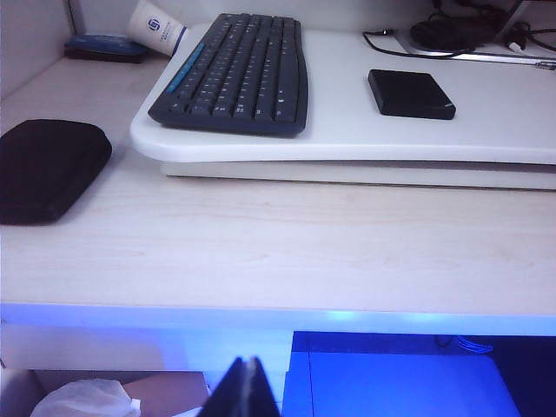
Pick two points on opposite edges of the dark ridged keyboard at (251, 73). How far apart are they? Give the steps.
Real span ≈ 14.2 cm
Endpoints: (181, 68), (306, 78)
Span in the image = √((306 − 181)² + (78 − 68)²) = 125 px
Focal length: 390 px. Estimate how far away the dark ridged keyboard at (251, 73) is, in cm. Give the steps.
Depth = focal length × real span / span in the image = 390 × 14.2 / 125 = 44.3 cm
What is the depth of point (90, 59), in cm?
68.1
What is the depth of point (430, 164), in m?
0.397
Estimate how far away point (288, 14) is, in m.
0.722
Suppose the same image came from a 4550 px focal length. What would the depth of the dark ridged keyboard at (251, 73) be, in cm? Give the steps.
Depth = focal length × real span / span in the image = 4550 × 14.2 / 125 = 516.9 cm
